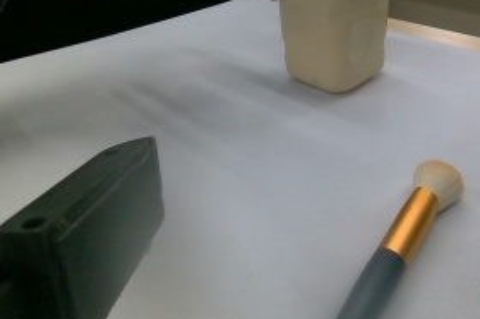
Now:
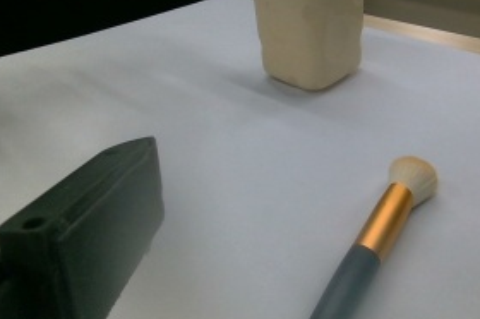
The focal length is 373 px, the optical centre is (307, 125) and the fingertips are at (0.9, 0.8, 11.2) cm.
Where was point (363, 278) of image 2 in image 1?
[388, 282]
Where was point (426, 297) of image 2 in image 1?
[452, 302]
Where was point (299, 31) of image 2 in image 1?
[323, 34]
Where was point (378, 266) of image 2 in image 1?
[403, 270]
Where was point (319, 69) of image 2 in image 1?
[343, 72]
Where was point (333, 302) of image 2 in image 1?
[359, 305]
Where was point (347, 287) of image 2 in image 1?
[372, 290]
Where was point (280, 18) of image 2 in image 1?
[305, 20]
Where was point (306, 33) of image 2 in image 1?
[330, 36]
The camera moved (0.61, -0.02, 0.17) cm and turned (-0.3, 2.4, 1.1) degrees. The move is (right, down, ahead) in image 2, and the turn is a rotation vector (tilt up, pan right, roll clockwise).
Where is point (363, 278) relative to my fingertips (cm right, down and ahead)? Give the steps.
Match in image 1: (388, 282)
Lens distortion: small
With the camera's turn undone = (388, 282) rotated by (0.3, -2.4, -1.1) degrees = (375, 277)
Shift in x = 375 - 363 = 12 px
Pixels from centre = 375 - 307 = 68 px
Depth = (focal length × move right - pixels from centre × move ahead) / shift = (373 × 0.61 - 68 × 0.17) / 12 = (227.53 - 11.56) / 12 = 215.97 / 12 = 18.0 cm
Right of the camera = (x - centre x) × depth / focal length = (363 - 307) × 18.0 / 373 = 2.7 cm
Down from the camera = (y - centre y) × depth / focal length = (278 - 125) × 18.0 / 373 = 7.4 cm
Offset = (right, down, depth) - fingertips = (2.7, 7.4, 18.0) - (0.9, 0.8, 11.2) = (1.8, 6.6, 6.8) cm
Between the fingers? no
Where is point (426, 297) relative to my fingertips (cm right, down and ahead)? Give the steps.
Match in image 1: (452, 302)
Lens distortion: small, but there's too little parallax to triangulate reliably
Depth by eye ≈ 17.6 cm
Right of the camera = (x - centre x) × depth / focal length = (426 - 307) × 17.6 / 373 = 5.6 cm
Down from the camera = (y - centre y) × depth / focal length = (297 - 125) × 17.6 / 373 = 8.1 cm
Offset = (right, down, depth) - fingertips = (5.6, 8.1, 17.6) - (0.9, 0.8, 11.2) = (4.7, 7.3, 6.4) cm
Between the fingers? no
